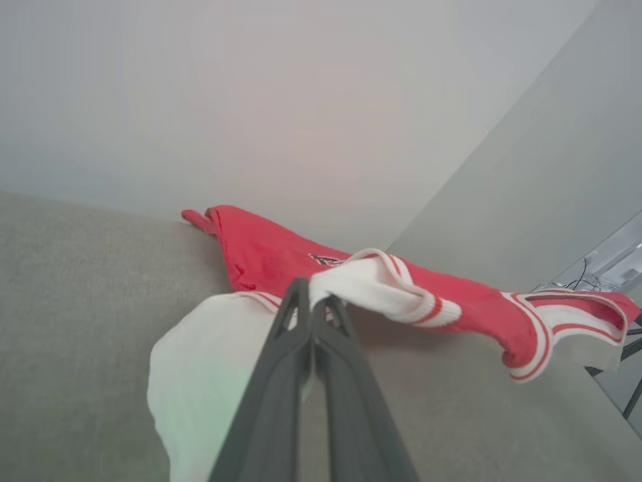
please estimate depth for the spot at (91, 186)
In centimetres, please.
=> about 47.0 centimetres
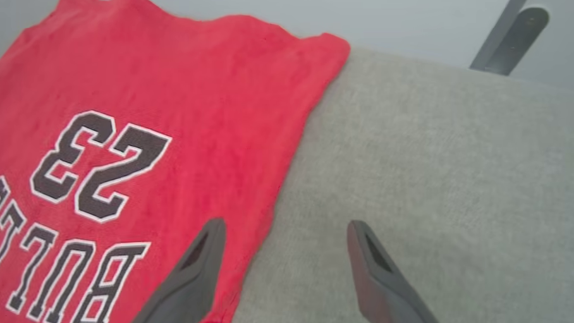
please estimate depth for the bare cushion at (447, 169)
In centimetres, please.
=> about 23.8 centimetres
